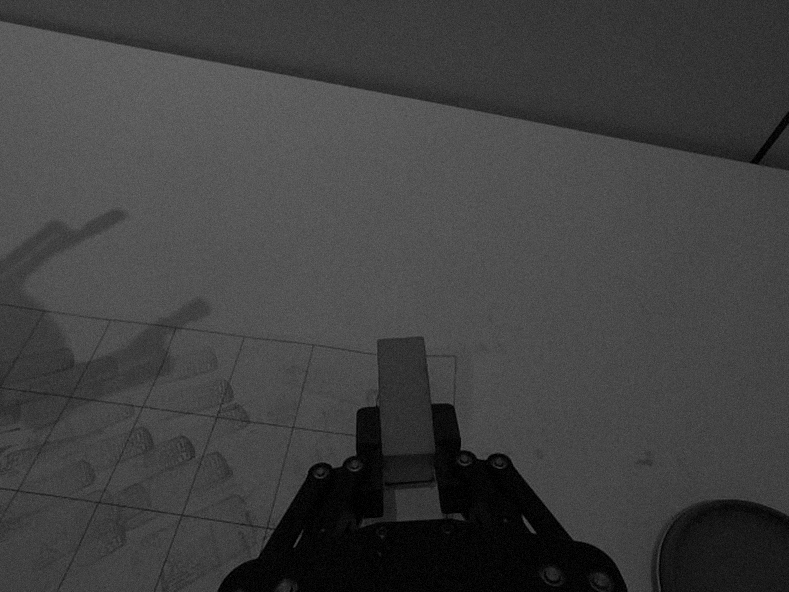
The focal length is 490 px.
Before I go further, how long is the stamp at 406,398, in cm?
5.0
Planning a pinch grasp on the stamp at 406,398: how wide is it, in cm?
1.8
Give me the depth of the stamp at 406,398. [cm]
16.5
